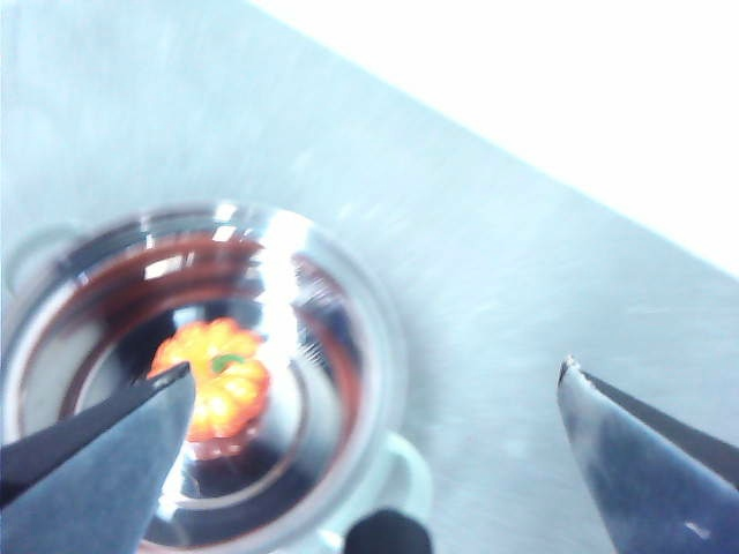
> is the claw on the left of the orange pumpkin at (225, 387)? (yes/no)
no
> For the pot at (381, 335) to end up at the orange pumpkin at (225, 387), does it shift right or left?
left
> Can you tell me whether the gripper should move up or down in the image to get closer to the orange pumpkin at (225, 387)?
down
